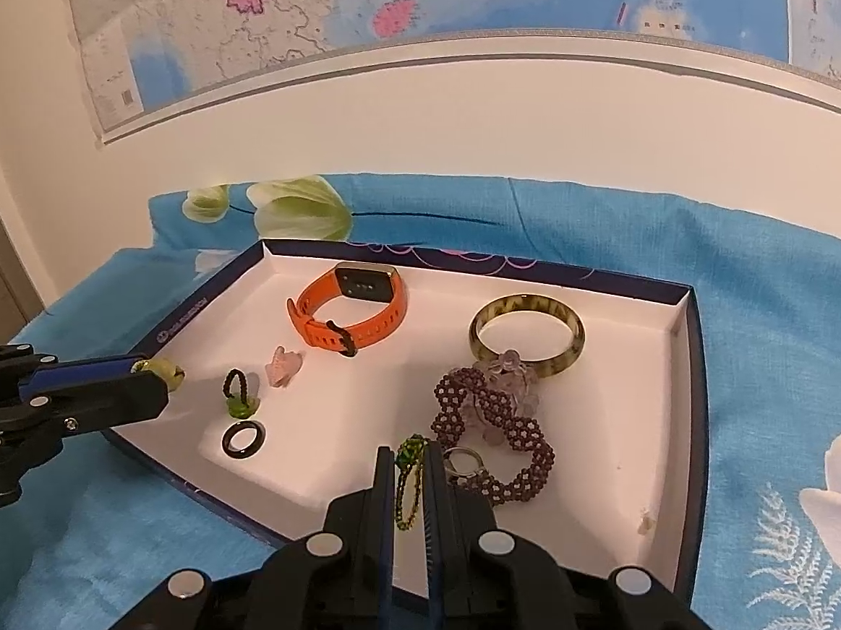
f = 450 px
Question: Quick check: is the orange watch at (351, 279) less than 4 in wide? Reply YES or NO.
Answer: YES

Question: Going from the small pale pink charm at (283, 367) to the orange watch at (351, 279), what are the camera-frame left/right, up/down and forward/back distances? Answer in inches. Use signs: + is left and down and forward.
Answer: [-1.3, -2.1, +1.5]

